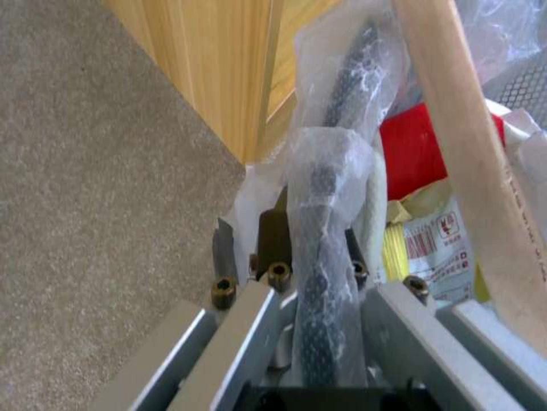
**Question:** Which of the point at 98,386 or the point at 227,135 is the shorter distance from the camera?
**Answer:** point at 98,386

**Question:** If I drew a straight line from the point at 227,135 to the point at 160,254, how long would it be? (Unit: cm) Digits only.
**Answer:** 14.6

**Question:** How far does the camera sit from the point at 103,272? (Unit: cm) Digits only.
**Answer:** 33.4

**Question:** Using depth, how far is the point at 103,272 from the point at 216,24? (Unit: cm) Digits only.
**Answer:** 25.1

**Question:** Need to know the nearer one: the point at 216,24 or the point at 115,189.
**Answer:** point at 216,24

